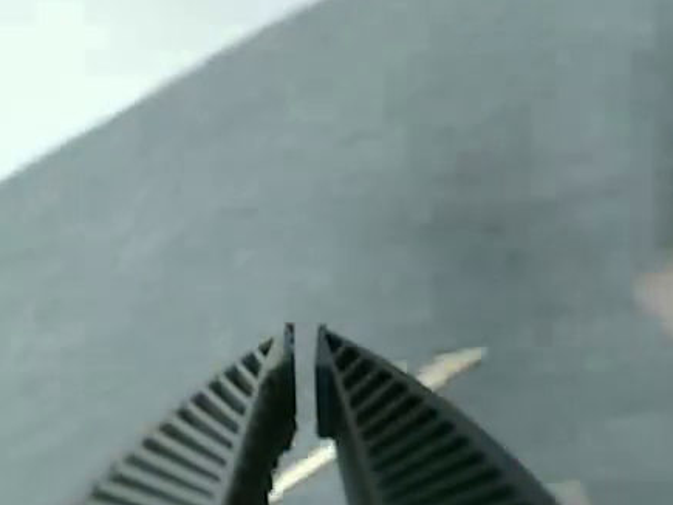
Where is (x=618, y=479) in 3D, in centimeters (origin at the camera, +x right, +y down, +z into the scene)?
(11.1, 8.9, 28.4)

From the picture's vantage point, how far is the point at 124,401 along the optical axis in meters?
0.297

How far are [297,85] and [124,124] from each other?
0.081m

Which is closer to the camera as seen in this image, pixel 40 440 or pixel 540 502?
pixel 540 502

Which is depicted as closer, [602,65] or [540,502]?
[540,502]

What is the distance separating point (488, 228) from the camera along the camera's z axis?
304mm

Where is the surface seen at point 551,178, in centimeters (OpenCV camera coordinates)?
(9.5, -3.2, 30.8)

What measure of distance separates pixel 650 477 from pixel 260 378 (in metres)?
0.231

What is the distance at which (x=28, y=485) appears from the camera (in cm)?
29.4

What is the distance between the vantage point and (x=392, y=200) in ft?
1.010

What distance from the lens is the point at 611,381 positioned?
291 millimetres

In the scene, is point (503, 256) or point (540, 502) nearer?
point (540, 502)

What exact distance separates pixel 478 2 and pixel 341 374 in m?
0.258

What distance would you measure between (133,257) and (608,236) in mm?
205

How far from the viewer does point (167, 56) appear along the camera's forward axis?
32.3 cm

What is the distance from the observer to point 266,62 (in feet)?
1.059

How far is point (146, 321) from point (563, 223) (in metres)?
0.184

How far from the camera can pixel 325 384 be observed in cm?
12.2

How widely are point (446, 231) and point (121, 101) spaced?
15.9cm

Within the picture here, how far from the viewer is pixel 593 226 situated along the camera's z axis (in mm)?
303

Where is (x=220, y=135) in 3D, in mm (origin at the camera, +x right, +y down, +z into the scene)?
(-53, -53, 316)
